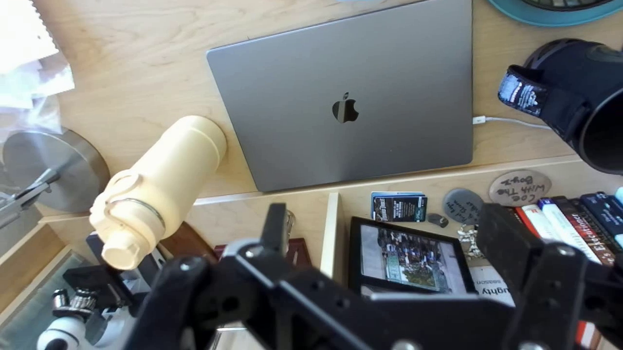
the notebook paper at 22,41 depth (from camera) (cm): 49.0
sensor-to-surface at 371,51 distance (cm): 47.5
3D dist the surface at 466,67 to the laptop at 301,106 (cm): 23.1
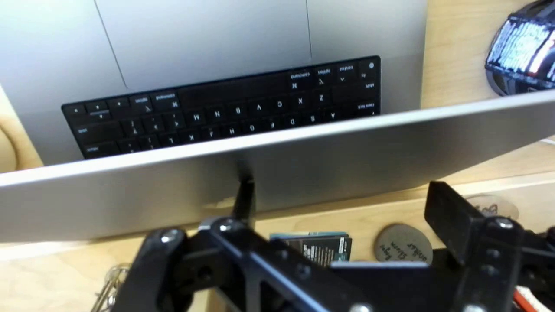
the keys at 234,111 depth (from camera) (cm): 27.9
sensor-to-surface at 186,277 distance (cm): 11.1
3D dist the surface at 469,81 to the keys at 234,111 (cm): 21.7
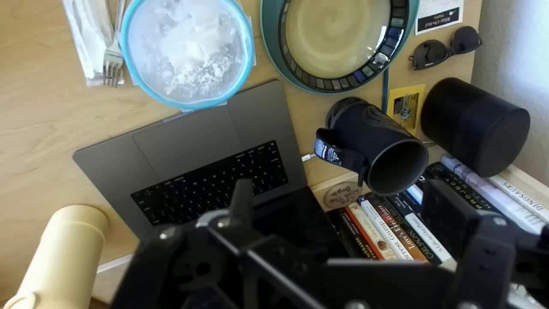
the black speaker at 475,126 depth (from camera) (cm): 54.7
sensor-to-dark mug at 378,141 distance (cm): 45.8
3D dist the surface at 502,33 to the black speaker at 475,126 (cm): 23.7
